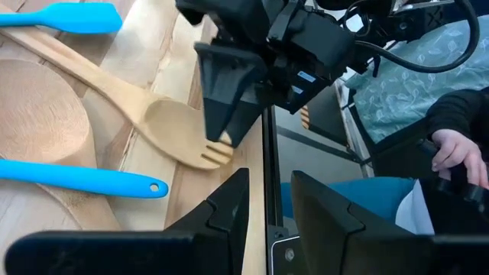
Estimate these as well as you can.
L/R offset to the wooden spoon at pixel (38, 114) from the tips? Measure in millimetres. Left by 163mm.
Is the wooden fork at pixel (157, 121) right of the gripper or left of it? Left.
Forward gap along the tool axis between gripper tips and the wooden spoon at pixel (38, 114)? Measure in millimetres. 78mm.
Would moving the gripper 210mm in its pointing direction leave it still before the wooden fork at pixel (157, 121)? Nope.
